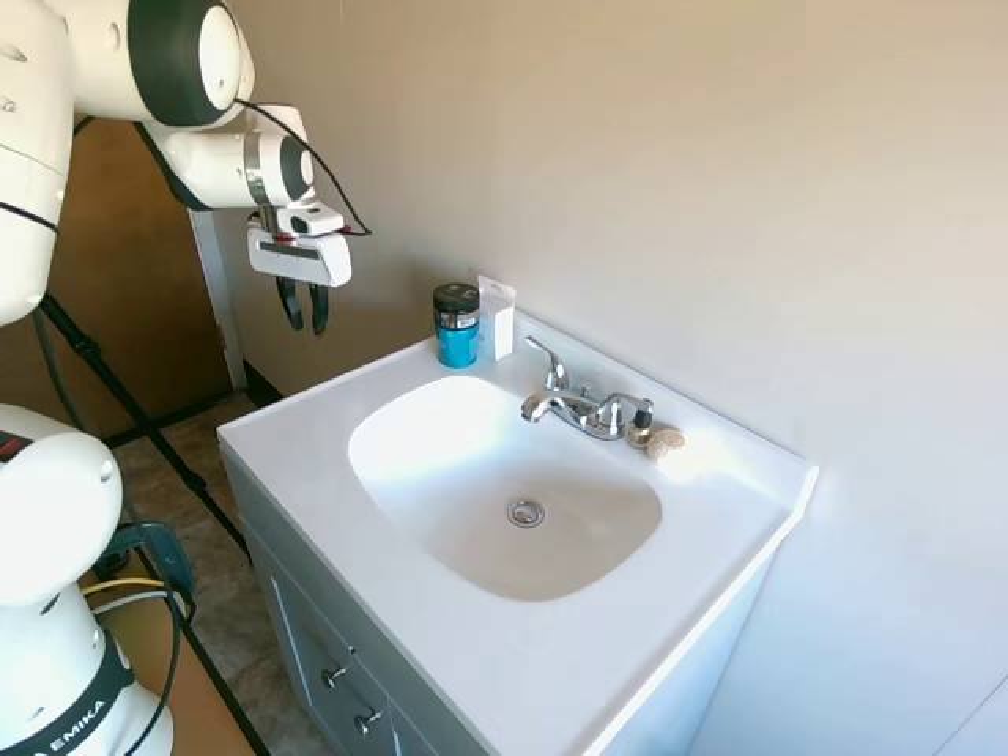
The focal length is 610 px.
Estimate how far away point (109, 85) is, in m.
0.415
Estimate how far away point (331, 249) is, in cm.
91.0
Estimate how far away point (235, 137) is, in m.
0.796
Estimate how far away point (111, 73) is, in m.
0.408
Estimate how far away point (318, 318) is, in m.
0.999
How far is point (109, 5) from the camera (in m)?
0.391
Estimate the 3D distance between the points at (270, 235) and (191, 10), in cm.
58.5
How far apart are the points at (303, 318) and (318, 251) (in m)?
0.173
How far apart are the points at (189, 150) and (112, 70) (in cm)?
39.1
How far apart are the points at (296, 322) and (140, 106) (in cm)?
61.6
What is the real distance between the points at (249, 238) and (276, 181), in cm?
23.1
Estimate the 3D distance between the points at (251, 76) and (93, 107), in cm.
20.8
